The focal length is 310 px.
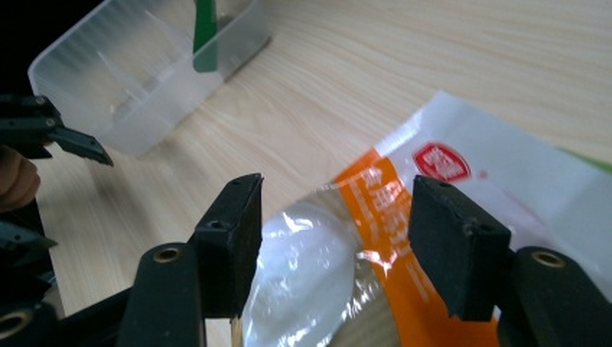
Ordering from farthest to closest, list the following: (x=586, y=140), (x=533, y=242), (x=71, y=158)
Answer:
(x=71, y=158)
(x=586, y=140)
(x=533, y=242)

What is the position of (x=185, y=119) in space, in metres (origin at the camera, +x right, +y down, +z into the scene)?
(-0.135, -0.062, 0.353)

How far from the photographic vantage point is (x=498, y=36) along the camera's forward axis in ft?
0.817

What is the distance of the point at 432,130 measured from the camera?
0.198 metres

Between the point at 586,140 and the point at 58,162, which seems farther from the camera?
the point at 58,162

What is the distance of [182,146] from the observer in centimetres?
33.2

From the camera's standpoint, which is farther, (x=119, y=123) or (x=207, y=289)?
(x=119, y=123)

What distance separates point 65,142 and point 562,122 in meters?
0.348

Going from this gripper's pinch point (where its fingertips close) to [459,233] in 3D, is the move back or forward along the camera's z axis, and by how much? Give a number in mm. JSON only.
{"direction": "back", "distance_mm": 39}

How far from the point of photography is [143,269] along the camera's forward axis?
0.063 meters

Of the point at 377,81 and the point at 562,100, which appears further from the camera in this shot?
the point at 377,81

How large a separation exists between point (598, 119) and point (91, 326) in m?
0.268

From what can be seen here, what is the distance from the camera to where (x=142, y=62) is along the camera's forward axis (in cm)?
40.9

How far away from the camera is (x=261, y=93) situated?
0.325 m

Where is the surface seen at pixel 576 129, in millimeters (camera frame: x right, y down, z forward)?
(170, -28, 195)

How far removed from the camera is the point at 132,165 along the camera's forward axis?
348 millimetres

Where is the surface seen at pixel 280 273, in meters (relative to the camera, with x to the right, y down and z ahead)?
(-0.014, 0.057, 0.179)

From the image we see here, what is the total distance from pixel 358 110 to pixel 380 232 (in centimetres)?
13.1

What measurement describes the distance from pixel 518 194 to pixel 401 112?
12.5 cm

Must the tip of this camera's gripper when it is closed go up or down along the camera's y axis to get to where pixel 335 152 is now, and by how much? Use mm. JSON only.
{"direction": "up", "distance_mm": 26}

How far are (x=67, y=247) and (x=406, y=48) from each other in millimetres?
387

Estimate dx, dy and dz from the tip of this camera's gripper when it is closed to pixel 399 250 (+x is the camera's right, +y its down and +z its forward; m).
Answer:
(0.037, 0.029, 0.041)

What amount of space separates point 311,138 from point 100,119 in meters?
0.287

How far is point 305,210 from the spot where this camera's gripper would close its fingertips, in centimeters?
8.0

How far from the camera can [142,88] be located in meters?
0.414

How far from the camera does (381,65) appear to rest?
0.281 metres

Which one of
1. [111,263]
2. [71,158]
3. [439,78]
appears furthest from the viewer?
[71,158]
